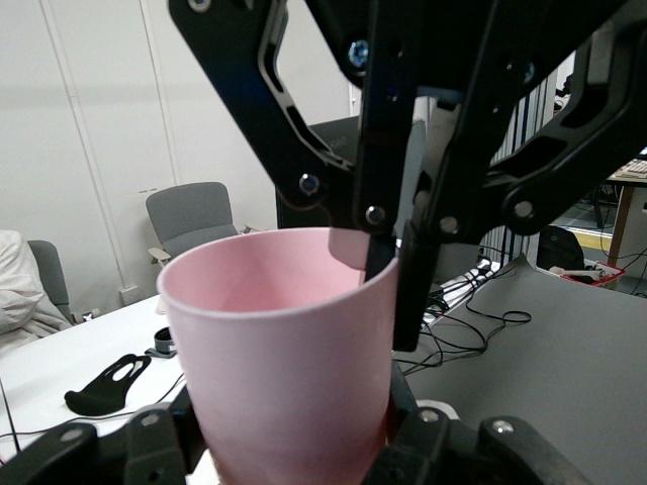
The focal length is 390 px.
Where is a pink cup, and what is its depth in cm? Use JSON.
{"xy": [281, 333], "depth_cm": 8.4}
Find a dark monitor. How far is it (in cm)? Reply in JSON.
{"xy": [340, 133], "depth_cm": 93.2}
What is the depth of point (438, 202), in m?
0.10
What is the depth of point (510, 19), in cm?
8.7
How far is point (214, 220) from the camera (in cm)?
221.5
